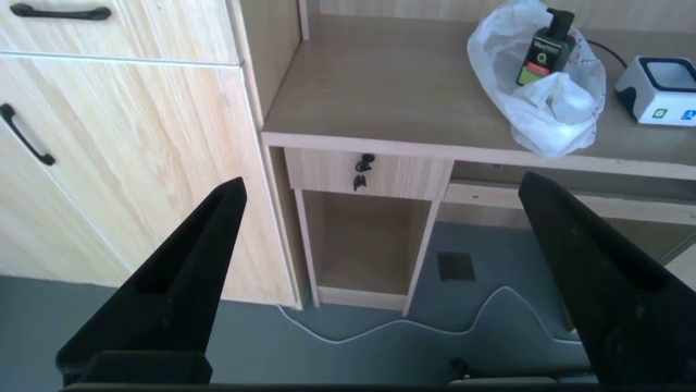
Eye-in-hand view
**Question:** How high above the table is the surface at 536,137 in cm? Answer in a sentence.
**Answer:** Relative to the table, the height of the surface at 536,137 is 2.6 cm.

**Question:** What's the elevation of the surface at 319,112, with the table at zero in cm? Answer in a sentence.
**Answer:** Measured up from the table, the surface at 319,112 is at 0.0 cm.

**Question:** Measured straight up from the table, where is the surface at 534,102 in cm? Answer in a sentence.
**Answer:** Relative to the table, the height of the surface at 534,102 is 6.5 cm.

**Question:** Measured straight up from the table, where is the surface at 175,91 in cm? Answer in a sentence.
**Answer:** Relative to the table, the height of the surface at 175,91 is 6.4 cm.

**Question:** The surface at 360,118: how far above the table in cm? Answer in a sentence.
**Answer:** The surface at 360,118 is 0.0 cm above the table.

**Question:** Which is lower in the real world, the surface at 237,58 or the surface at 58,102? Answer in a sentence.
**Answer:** Of the surface at 237,58 and the surface at 58,102, the surface at 58,102 is lower.

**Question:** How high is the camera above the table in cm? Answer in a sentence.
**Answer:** The lens's height over the table is 36.5 cm.

